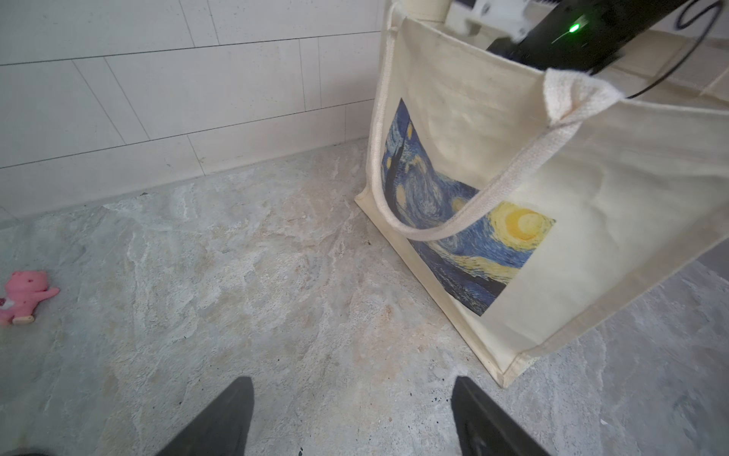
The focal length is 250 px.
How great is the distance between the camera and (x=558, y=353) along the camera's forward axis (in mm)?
328

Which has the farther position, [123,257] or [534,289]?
[123,257]

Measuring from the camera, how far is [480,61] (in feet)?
0.530

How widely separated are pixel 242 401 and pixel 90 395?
1.101ft

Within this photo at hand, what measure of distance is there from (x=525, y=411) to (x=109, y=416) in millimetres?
451

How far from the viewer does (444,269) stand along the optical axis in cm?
29.3

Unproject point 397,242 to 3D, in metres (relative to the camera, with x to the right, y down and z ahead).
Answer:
(0.068, 0.005, 0.404)

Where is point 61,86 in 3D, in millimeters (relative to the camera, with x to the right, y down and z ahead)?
(-437, -215, 381)

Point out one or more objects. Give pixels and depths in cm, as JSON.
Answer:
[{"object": "cream canvas bag", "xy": [591, 158], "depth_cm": 15.2}]

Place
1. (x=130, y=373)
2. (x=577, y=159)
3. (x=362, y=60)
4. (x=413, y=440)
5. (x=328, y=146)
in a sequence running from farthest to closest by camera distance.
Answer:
(x=328, y=146) → (x=362, y=60) → (x=130, y=373) → (x=413, y=440) → (x=577, y=159)

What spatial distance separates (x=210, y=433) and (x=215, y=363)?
0.932 feet

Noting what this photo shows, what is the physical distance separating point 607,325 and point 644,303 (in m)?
0.085

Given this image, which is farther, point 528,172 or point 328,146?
point 328,146

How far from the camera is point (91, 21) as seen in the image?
35.0 cm

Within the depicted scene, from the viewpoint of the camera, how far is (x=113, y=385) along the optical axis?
0.929 ft

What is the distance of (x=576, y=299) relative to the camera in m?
0.206

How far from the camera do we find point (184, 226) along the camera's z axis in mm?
423

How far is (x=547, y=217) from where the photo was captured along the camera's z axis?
0.620 feet
